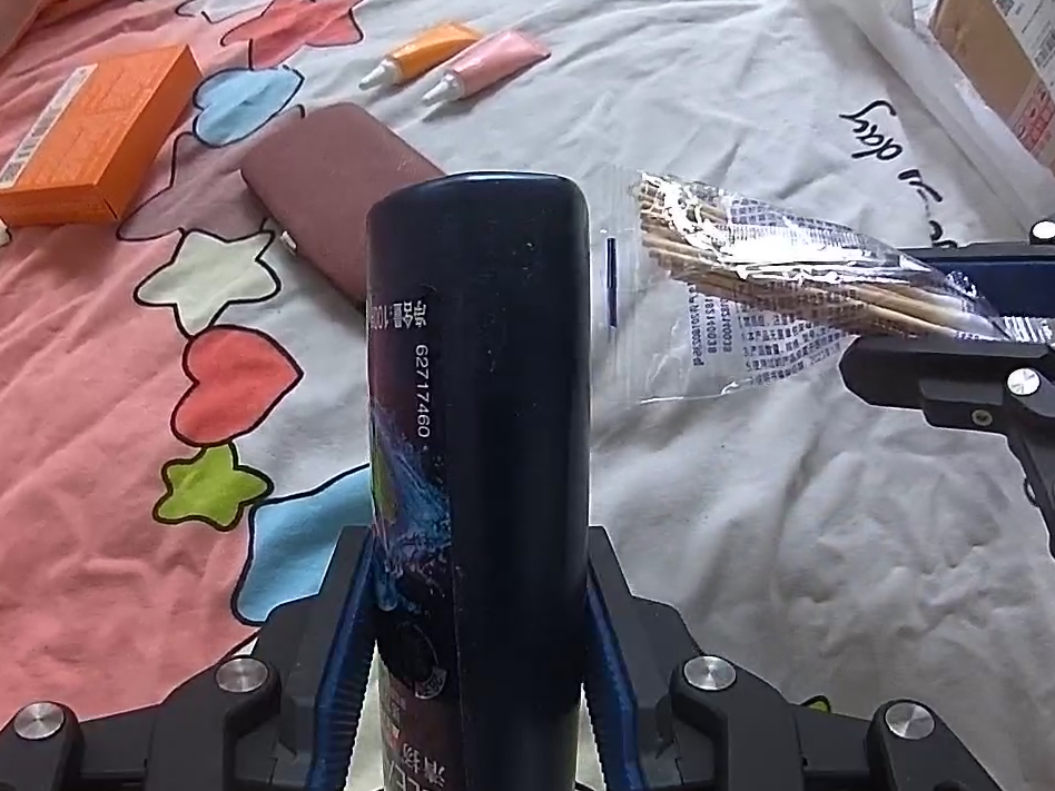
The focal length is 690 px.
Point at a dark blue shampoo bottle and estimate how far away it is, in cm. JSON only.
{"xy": [474, 260], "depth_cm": 8.4}
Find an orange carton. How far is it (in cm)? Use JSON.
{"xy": [79, 165], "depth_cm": 24.8}
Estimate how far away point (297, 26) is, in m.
0.33
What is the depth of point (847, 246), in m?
0.15
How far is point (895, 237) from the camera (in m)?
0.24
